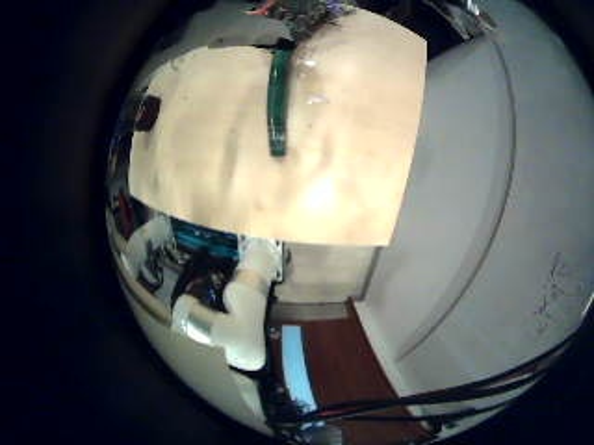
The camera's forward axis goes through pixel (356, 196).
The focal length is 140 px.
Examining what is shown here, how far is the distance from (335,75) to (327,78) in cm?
2.2

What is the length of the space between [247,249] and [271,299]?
1.608 feet

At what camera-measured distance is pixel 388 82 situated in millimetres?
307

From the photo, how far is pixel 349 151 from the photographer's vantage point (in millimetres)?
324

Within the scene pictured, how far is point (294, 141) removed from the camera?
27.9 centimetres

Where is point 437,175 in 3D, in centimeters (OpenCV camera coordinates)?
(51.6, -13.2, 80.8)

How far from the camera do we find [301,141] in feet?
0.932

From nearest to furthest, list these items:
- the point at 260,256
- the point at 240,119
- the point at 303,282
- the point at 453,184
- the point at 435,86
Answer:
the point at 240,119
the point at 260,256
the point at 453,184
the point at 435,86
the point at 303,282

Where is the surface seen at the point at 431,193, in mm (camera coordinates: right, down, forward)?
(485, -14, 832)

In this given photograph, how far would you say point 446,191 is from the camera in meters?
0.733

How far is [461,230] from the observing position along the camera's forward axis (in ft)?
1.995

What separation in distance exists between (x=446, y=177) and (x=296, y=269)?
1362 mm

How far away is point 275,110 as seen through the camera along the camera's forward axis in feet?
0.723

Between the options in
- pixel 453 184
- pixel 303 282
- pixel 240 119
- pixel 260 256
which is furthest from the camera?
pixel 303 282

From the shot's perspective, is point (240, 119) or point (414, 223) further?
point (414, 223)

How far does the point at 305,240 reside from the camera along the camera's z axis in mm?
342

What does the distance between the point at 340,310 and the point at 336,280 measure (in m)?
0.442

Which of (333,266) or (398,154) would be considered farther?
(333,266)

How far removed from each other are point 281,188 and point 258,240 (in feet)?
0.605

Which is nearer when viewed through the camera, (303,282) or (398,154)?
(398,154)

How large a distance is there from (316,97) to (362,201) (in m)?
0.279

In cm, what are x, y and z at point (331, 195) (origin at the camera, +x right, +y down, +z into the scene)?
(-6.1, -0.1, 33.6)

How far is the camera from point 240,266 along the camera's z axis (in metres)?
0.239
